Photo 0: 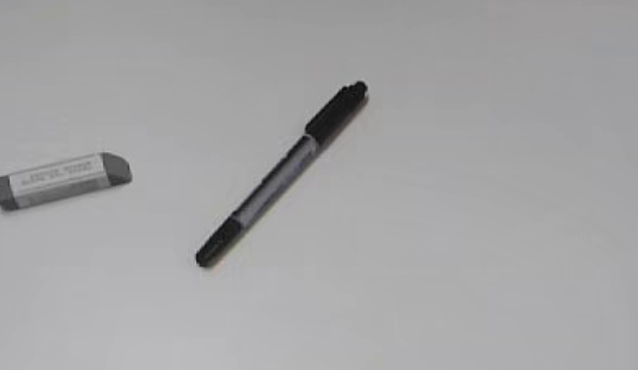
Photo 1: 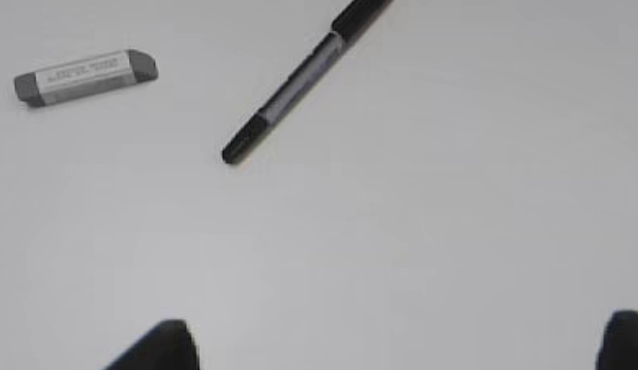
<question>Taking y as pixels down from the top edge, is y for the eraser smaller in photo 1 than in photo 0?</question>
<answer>yes</answer>
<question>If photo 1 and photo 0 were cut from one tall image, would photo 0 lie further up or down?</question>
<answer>up</answer>
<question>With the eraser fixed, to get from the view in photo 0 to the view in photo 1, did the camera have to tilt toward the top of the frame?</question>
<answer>no</answer>
